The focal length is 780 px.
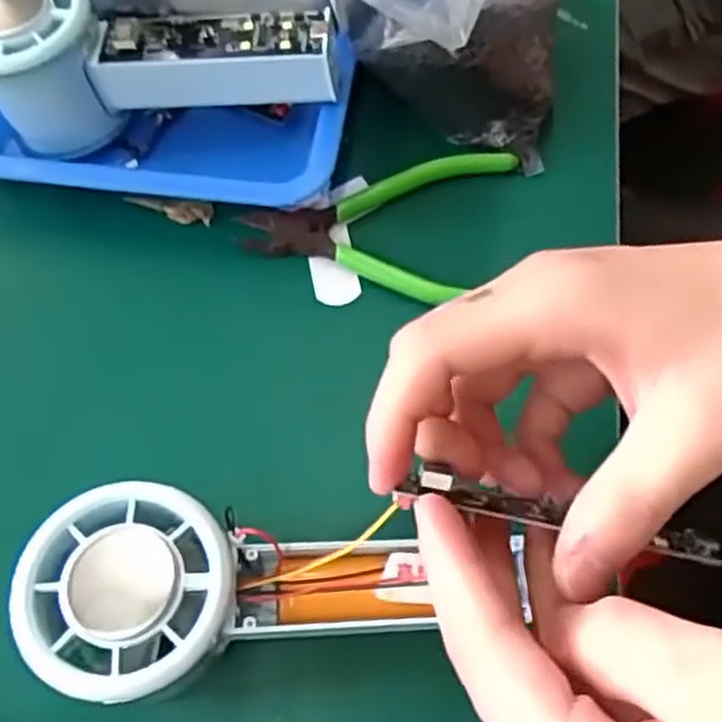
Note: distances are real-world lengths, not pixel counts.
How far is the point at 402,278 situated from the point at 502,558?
0.14 m

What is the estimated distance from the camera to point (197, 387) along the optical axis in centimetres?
34.7

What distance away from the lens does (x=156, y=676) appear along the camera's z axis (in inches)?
8.55

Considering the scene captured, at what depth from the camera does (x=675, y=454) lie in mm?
193

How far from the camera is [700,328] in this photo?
0.649 ft

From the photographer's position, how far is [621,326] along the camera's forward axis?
7.79 inches

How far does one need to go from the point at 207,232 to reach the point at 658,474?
0.22 metres

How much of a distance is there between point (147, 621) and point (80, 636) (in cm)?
1.7

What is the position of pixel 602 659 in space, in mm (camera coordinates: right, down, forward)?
(52, 64, 169)

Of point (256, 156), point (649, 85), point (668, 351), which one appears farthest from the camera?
point (649, 85)

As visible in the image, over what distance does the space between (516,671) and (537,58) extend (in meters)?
0.26

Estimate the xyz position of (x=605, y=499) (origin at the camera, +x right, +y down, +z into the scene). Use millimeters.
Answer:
(62, 35, 196)

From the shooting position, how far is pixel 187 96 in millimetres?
330

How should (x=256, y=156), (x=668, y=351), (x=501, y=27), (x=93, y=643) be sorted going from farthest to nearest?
(x=256, y=156) > (x=501, y=27) > (x=93, y=643) > (x=668, y=351)

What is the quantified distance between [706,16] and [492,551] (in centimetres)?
58.6

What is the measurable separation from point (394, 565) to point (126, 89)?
22.1cm

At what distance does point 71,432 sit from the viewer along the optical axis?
0.35m

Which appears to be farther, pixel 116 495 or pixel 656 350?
pixel 116 495

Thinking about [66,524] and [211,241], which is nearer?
[66,524]

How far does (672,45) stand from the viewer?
641 mm

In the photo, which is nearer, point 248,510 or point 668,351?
point 668,351

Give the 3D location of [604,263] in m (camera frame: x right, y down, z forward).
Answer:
(0.065, -0.026, 0.203)

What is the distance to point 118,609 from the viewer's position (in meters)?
0.22
